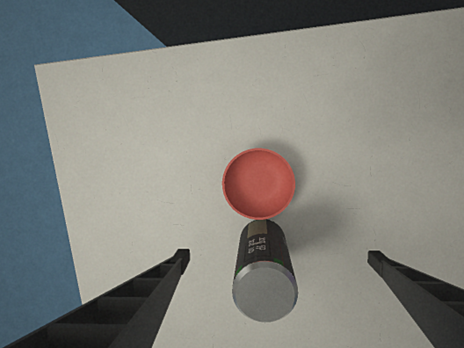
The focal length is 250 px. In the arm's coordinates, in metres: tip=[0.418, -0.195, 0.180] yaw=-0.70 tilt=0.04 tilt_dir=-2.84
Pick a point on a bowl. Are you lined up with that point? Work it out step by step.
Bowl: at (258, 184)
Going straight down, the gripper lands at: (265, 180)
Gap right in the picture ~ -0.010 m
Gap up in the picture ~ -0.006 m
Picture right, in the arm's axes = (cos(yaw), sin(yaw)) = (cos(-0.70), sin(-0.70)) = (0.765, -0.644)
Picture up, in the arm's axes = (-sin(yaw), cos(yaw)) = (0.644, 0.765)
Move = gap right * picture right + gap up * picture up = -0.010 * (0.765, -0.644) + (-0.006) * (0.644, 0.765) = (-0.012, 0.002) m
New position = tip + move = (0.418, -0.195) + (-0.012, 0.002) = (0.406, -0.193) m
Length of the move = sqrt((-0.012)**2 + 0.002**2) = 0.012 m
Lined up (within 0.02 m)? 0.012 < 0.02, so yes
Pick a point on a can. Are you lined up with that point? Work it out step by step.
Can: at (264, 273)
Going straight down, the gripper lands at: (265, 180)
Gap right in the picture ~ -0.005 m
Gap up in the picture ~ -0.067 m
Picture right, in the arm's axes = (cos(yaw), sin(yaw)) = (cos(-0.70), sin(-0.70)) = (0.765, -0.644)
Picture up, in the arm's axes = (-sin(yaw), cos(yaw)) = (0.644, 0.765)
Move = gap right * picture right + gap up * picture up = -0.005 * (0.765, -0.644) + (-0.067) * (0.644, 0.765) = (-0.047, -0.048) m
New position = tip + move = (0.418, -0.195) + (-0.047, -0.048) = (0.371, -0.243) m
Length of the move = sqrt((-0.047)**2 + (-0.048)**2) = 0.067 m
Lined up (within 0.02 m)? 0.067 >= 0.02, so no
